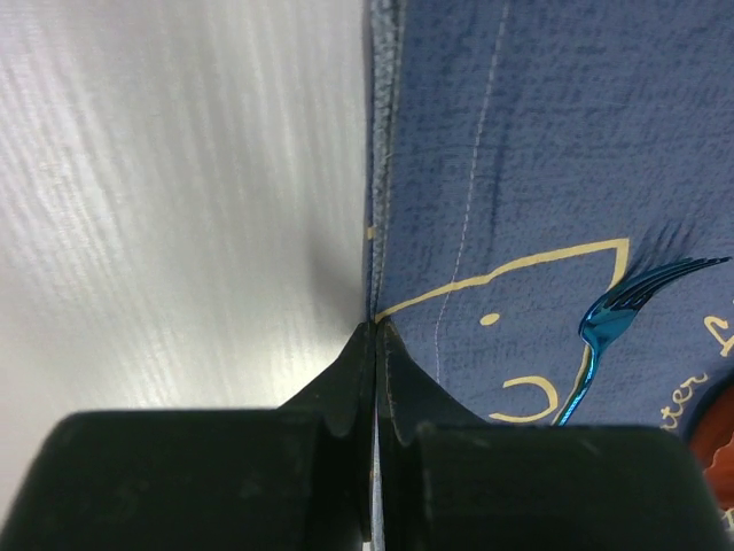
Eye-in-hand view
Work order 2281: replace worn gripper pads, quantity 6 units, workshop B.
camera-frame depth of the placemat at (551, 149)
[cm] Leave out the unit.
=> 11.4
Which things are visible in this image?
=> A blue cloth, a metallic blue fork, part of a reddish-brown object, a pale surface and a black gripper are visible.
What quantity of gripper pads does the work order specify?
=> 6 units
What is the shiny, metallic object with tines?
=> It is a fork.
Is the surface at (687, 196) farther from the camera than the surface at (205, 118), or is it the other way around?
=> surface at (687, 196)
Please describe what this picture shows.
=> A dark gripper is positioned at the edge of a blue cloth with yellow designs, on which a shiny utensil rests, beside a pale surface.
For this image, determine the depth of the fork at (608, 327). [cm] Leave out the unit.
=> 17.0
